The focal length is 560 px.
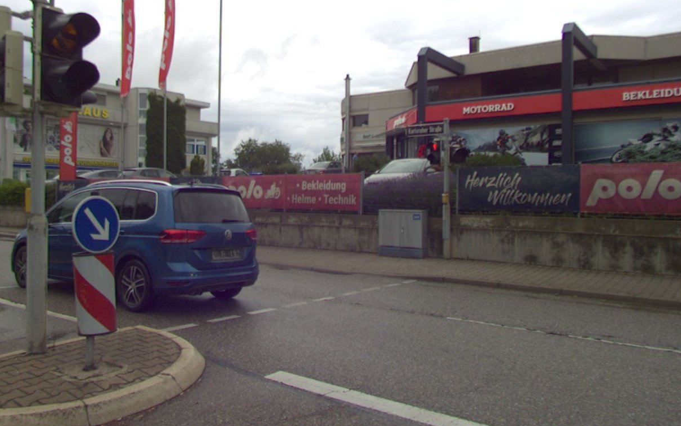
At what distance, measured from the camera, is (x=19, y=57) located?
4166 mm

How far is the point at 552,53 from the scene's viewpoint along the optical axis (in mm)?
33021

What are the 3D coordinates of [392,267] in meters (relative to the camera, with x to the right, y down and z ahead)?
(1.09, 1.13, 12.45)

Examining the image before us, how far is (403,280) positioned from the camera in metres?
11.3

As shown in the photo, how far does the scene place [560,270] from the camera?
1162 cm

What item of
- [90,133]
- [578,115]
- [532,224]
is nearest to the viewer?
[532,224]

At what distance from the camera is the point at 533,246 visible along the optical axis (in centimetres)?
1221

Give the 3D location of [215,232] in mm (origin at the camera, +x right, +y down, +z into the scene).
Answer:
(-1378, 208, 6073)

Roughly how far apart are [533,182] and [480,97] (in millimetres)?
24669

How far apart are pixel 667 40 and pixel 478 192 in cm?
2531

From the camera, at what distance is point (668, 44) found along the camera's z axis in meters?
32.0

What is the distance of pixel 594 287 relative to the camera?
32.7 ft

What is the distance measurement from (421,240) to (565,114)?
17249mm

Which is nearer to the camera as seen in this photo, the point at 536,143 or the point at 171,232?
the point at 171,232

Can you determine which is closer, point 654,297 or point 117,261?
point 117,261

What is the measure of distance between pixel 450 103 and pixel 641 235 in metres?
20.1

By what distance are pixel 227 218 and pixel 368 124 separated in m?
36.4

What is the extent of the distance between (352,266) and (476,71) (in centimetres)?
2582

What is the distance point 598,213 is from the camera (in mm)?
11700

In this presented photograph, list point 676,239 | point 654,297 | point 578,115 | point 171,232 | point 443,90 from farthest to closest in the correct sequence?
1. point 443,90
2. point 578,115
3. point 676,239
4. point 654,297
5. point 171,232

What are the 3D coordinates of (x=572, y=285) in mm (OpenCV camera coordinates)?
(3865, 1174, 10175)

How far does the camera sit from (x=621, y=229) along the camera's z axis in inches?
451
